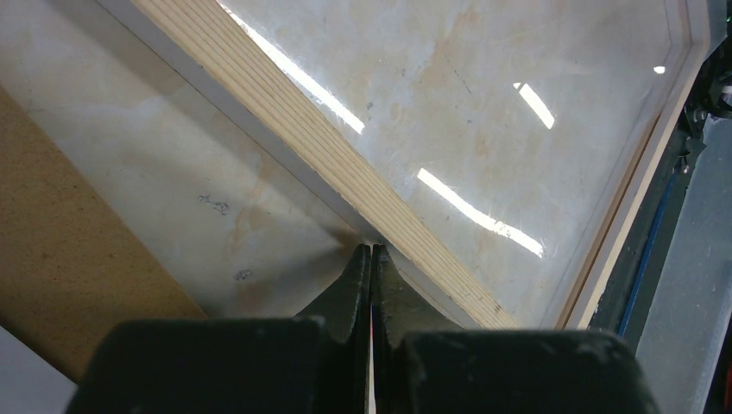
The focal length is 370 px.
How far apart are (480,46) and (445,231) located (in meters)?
0.09

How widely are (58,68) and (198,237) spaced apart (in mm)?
55

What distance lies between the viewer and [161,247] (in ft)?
0.36

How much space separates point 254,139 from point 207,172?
0.02 m

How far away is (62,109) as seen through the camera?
91 millimetres

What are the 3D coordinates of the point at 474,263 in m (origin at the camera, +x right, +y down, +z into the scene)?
(0.055, 0.031, 0.202)

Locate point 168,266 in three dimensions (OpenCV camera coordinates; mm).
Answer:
(-61, 18, 111)

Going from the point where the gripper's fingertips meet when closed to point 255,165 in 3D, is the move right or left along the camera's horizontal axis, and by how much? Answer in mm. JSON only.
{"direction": "left", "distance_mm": 38}

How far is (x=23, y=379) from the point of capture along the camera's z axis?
0.09 meters

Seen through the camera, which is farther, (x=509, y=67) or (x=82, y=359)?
(x=509, y=67)

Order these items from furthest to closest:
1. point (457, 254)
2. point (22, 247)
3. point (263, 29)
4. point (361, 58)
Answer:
1. point (457, 254)
2. point (361, 58)
3. point (263, 29)
4. point (22, 247)

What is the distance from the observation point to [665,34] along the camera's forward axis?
12.33 inches

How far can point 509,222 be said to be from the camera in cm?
21.6

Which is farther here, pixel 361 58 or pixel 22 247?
pixel 361 58

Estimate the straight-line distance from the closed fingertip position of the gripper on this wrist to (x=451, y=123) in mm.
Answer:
74

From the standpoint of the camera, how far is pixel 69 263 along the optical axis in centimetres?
9.6

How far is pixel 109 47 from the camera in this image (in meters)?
0.09

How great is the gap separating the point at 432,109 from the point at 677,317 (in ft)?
1.58

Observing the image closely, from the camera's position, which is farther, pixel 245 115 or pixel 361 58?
pixel 361 58

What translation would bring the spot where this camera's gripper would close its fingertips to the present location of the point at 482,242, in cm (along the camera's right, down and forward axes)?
(6.0, 0.0, 5.3)

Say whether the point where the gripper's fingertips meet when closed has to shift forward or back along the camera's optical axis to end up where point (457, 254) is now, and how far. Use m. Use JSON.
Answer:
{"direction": "forward", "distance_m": 0.042}

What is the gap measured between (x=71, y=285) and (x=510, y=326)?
192 mm

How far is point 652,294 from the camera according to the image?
1.250ft

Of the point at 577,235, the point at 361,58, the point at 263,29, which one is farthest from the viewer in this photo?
the point at 577,235

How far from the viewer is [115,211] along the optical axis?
3.94 inches

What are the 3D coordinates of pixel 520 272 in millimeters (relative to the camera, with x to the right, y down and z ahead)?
(92, 40, 230)
